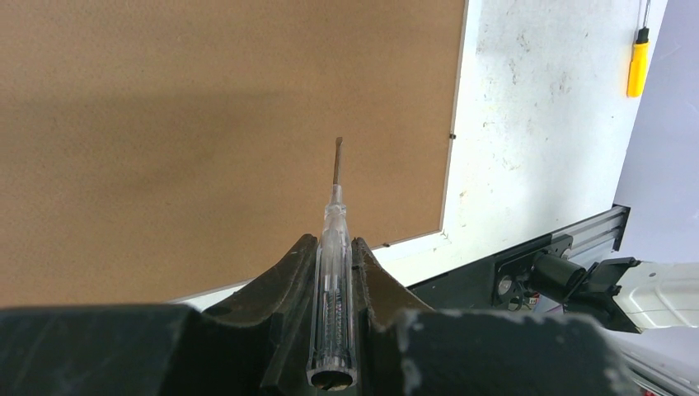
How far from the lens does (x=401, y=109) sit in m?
0.304

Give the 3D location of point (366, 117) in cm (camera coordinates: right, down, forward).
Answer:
(1.5, -6.8, 28.8)

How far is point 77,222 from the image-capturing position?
204mm

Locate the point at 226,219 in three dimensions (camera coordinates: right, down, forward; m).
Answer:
(-0.085, 0.012, 0.250)

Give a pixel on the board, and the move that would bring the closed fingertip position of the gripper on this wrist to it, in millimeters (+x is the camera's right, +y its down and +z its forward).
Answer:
(165, 124), offset (-105, -64, 64)

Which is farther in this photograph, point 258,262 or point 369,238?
point 369,238

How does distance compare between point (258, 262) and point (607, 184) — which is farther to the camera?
point (607, 184)

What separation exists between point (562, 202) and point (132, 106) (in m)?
0.577

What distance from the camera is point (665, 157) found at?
0.619 metres

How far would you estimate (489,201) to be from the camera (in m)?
0.443

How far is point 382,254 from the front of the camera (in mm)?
342

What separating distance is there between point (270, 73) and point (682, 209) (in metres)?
0.746

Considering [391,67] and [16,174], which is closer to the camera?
[16,174]

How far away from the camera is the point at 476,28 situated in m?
0.350

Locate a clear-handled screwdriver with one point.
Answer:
(334, 273)

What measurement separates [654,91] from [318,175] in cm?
67.1

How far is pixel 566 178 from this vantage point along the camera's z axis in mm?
536

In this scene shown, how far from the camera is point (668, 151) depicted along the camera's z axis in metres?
0.616

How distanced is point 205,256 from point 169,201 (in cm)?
4.7
